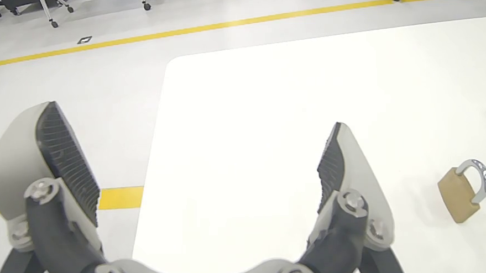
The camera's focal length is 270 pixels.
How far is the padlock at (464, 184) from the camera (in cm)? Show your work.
Real span ~ 4.1 cm
Edge pixels: (455, 168), (479, 208)
Span in pixels = sqrt((479 - 455)**2 + (208 - 168)**2) = 47 px
Depth = focal length * real span / span in pixels = 270 * 4.1 / 47 = 23.6 cm
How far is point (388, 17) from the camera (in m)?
1.784
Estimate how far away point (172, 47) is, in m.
1.937
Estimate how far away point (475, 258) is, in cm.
22.2
